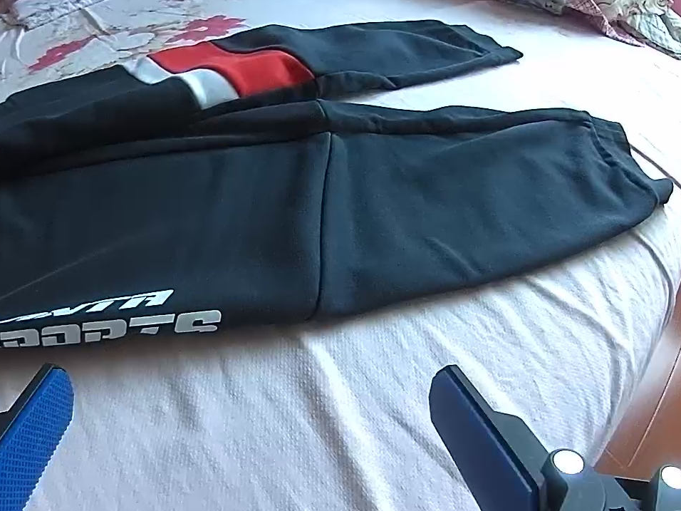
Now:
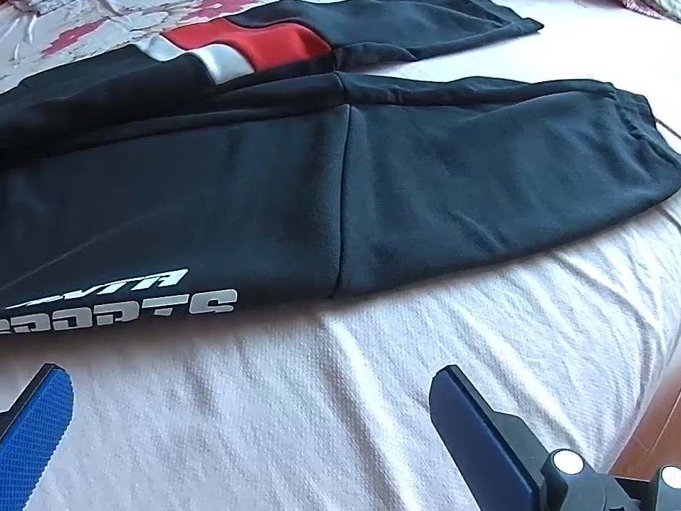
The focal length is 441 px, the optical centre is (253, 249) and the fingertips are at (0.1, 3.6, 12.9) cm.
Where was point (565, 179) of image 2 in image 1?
[539, 207]
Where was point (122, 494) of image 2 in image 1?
[109, 505]
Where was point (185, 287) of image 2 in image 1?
[171, 307]
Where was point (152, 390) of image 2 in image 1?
[138, 406]
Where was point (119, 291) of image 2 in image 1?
[107, 309]
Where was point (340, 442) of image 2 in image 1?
[320, 457]
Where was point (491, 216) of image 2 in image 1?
[465, 242]
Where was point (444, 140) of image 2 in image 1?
[421, 168]
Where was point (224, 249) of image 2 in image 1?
[208, 271]
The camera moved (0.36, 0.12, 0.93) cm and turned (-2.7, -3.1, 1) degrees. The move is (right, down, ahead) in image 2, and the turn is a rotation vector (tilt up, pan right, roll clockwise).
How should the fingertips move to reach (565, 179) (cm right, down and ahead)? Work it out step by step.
Match in image 1: (539, 207)
Lens distortion: too large to triangulate
Estimated depth ≈ 23.6 cm
Right of the camera ≈ 20.7 cm
Down from the camera ≈ -4.6 cm
Offset = (right, down, depth) - fingertips = (20.7, -4.6, 23.6) - (0.1, 3.6, 12.9) = (20.6, -8.2, 10.7) cm
Is that point where the fingertips would close? no
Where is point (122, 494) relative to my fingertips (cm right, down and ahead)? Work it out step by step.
Match in image 1: (109, 505)
Lens distortion: too large to triangulate
Estimated depth ≈ 16.3 cm
Right of the camera ≈ -5.6 cm
Down from the camera ≈ 10.5 cm
Offset = (right, down, depth) - fingertips = (-5.6, 10.5, 16.3) - (0.1, 3.6, 12.9) = (-5.7, 6.9, 3.4) cm
Is that point where the fingertips would close? no
